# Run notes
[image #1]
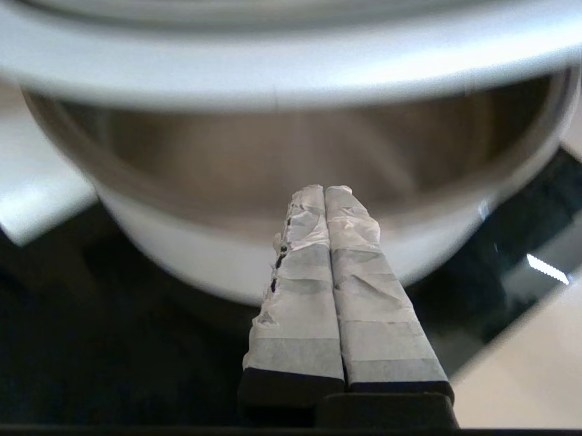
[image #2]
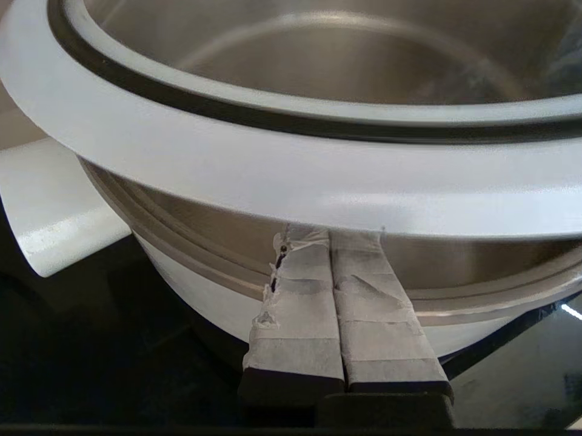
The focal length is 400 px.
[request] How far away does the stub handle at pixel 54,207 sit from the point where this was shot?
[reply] 18.0 cm.
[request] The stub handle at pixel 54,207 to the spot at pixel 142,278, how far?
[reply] The distance is about 9.0 cm.
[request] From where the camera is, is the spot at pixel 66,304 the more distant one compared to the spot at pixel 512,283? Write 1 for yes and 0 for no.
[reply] 1
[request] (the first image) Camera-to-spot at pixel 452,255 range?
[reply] Roughly 28.2 cm from the viewpoint.
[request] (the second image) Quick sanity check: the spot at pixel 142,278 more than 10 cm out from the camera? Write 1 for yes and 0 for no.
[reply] 1
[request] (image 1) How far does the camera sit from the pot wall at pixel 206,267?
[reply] About 21.1 cm from the camera.
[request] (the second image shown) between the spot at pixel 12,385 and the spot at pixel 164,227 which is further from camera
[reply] I think the spot at pixel 12,385.
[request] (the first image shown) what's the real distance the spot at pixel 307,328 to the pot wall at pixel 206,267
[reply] Roughly 13.8 cm in a straight line.
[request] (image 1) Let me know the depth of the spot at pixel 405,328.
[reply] Roughly 8.2 cm.
